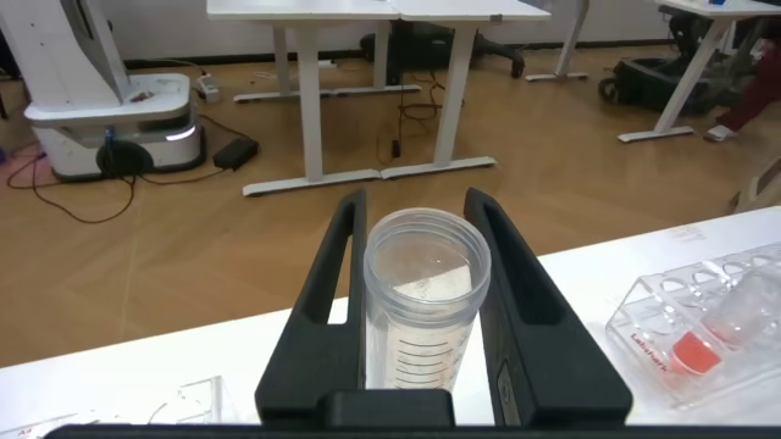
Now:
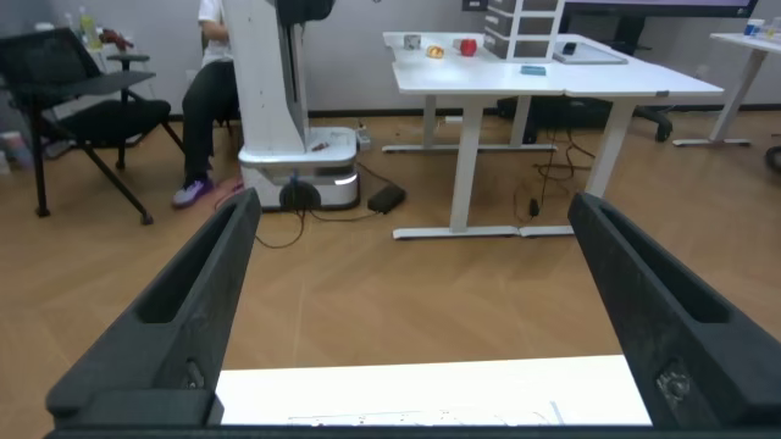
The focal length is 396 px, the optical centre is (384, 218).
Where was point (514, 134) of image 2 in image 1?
[376, 76]
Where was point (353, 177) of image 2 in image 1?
[189, 131]
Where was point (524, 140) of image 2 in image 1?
[387, 82]
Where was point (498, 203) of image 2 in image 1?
[359, 147]
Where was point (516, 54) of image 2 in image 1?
out of view
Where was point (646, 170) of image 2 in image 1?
[502, 105]
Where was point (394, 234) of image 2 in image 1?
[244, 191]
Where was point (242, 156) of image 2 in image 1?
[30, 114]
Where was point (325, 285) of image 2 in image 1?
[158, 258]
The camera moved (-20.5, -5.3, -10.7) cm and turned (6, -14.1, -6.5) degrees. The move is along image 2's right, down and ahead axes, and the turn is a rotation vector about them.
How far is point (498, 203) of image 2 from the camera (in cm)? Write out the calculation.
Same point in image 1: (359, 147)
Lens distortion: small
Without the rotation = (359, 147) rotated by (-6, 14.1, 6.5) degrees = (463, 192)
Shift in x = 463 − 498 = -35 px
Pixels from centre = 463 − 384 = 79 px
Depth = (focal length × move right − pixels from centre × move ahead) / shift = (396 × (-20.5) − 79 × (-10.7)) / (-35) = (-8118 − (-845.3)) / (-35) = -7272.7 / (-35) = 207.8 cm
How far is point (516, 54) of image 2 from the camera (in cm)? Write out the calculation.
Same point in image 1: out of view, so can't triangulate
Estimated depth ≈ 172.9 cm
